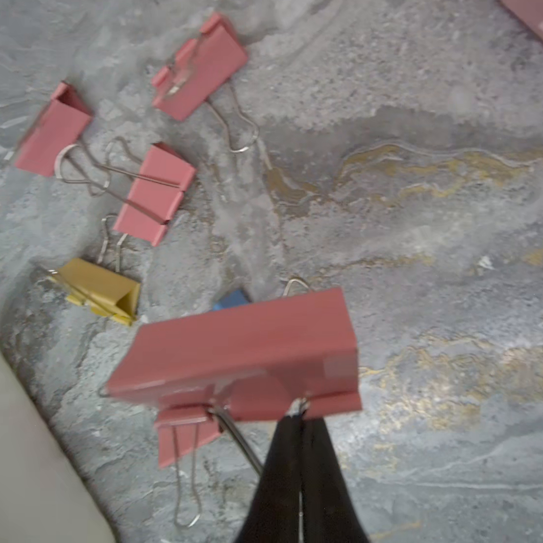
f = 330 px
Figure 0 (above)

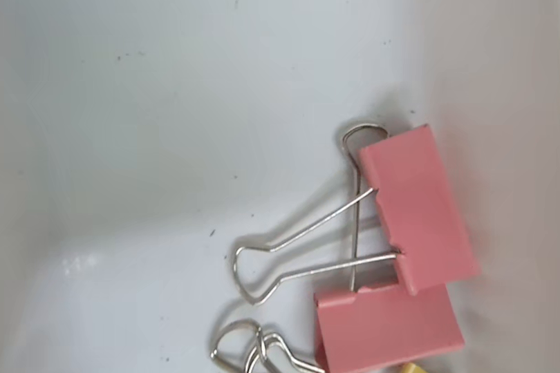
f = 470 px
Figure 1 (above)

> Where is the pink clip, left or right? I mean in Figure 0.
left
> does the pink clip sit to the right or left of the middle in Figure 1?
right
